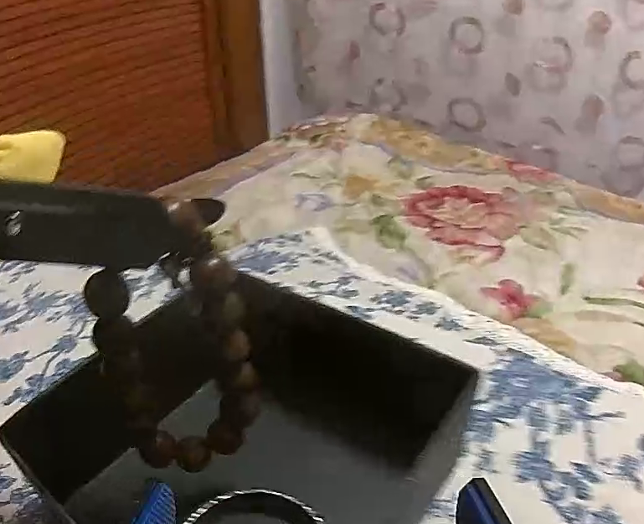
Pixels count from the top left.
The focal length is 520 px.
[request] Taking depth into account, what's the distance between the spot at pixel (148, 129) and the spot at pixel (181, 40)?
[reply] 9.2 inches
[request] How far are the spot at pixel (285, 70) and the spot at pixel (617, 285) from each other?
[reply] 70.8 inches
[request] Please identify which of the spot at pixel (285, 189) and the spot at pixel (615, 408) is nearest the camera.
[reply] the spot at pixel (615, 408)
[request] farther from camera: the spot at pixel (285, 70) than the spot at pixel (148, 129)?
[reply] yes
